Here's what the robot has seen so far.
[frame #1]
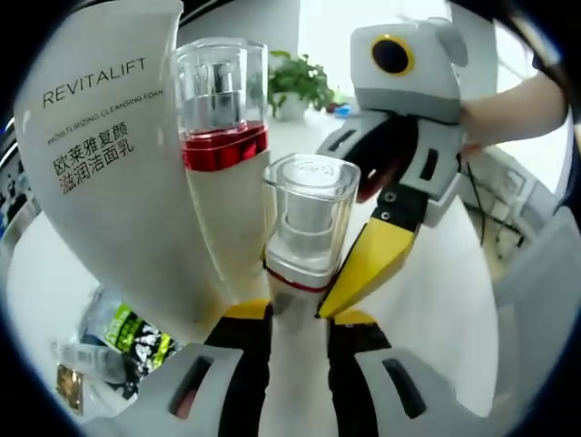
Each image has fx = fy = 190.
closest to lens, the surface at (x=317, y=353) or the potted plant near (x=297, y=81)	surface at (x=317, y=353)
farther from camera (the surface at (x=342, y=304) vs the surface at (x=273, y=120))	surface at (x=273, y=120)
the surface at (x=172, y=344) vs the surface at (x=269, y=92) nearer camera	surface at (x=172, y=344)
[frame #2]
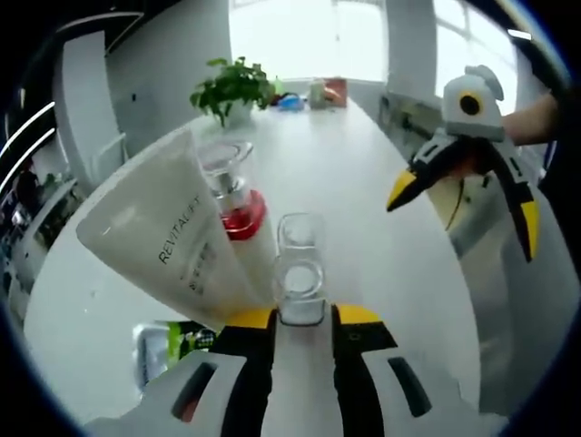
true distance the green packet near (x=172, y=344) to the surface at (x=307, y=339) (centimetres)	15.4
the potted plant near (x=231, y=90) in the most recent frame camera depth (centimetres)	60.6
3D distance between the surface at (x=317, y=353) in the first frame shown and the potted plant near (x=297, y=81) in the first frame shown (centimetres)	81.2
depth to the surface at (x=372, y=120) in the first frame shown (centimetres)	11.2
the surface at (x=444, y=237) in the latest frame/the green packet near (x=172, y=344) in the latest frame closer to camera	green packet near (x=172, y=344) in the latest frame
